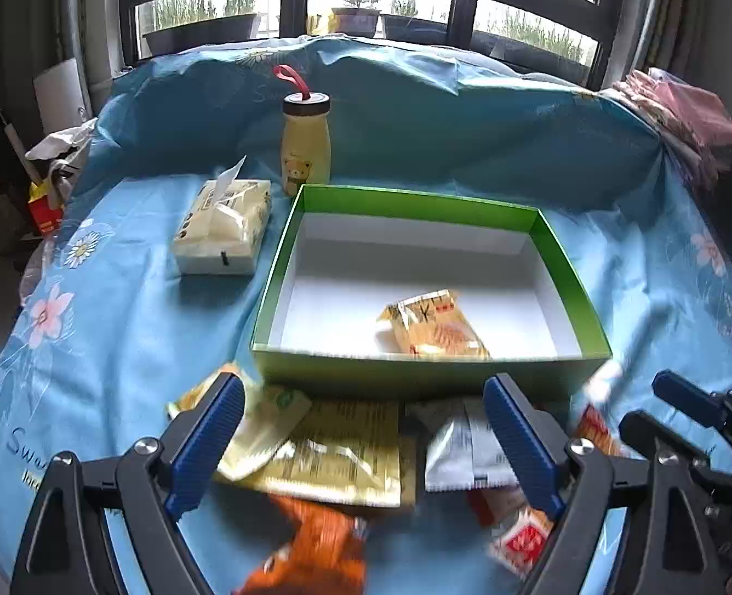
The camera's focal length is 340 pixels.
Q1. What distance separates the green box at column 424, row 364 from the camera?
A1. Close to 20.8 centimetres.

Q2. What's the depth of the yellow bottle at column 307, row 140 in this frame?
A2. It's about 39.0 centimetres away.

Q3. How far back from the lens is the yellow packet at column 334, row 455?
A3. Around 19.8 centimetres.

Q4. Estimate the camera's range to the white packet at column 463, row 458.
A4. Roughly 18.8 centimetres.

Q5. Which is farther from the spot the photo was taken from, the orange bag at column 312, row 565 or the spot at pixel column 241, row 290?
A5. My answer is the spot at pixel column 241, row 290.

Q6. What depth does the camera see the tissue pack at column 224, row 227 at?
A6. I'd estimate 30.5 centimetres.

